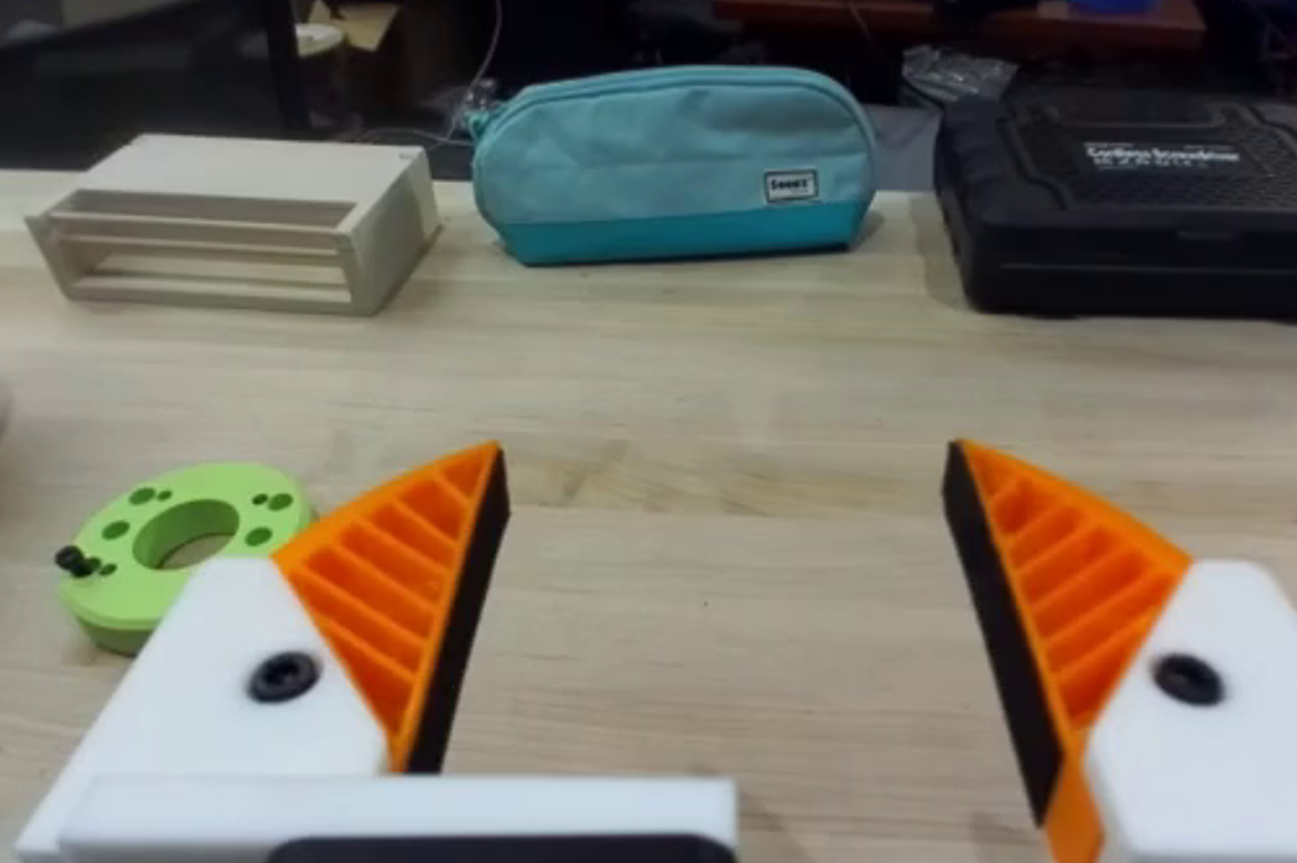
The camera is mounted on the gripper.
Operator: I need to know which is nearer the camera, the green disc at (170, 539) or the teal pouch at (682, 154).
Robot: green disc
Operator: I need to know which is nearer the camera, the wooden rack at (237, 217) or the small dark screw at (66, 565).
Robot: small dark screw
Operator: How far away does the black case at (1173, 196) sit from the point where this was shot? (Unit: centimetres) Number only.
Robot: 49.5
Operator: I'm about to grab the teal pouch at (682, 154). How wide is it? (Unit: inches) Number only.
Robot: 4.2
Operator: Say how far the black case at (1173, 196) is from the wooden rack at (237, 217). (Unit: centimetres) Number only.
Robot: 50.7
